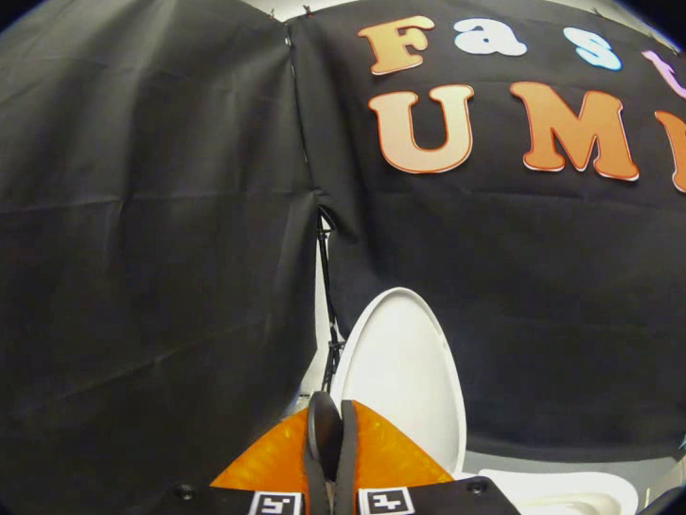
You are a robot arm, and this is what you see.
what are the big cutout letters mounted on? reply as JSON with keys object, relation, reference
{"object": "cutout letters", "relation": "on", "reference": "black fabric"}
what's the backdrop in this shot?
black fabric curtains
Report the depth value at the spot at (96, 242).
474 mm
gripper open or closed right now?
It looks closed, with the fingertips together or nearly so.
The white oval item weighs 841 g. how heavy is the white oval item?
841 g
